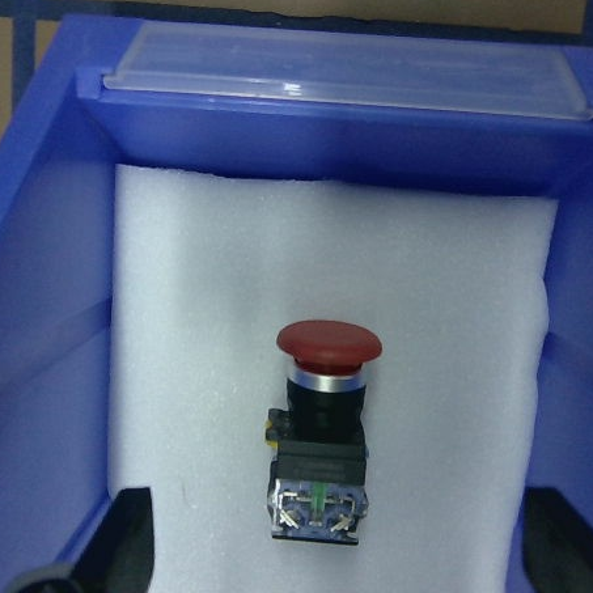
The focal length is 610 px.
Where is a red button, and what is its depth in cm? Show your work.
Position in the image: (326, 347)
Endpoints: (279, 348), (381, 348)
Apparent span = 381 - 279 = 102 px
Real span ≈ 3.7 cm
Depth = focal length * real span / apparent span = 610 * 3.7 / 102 = 22.1 cm
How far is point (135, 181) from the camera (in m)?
0.24
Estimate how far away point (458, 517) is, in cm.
25.7
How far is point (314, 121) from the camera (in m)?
0.20
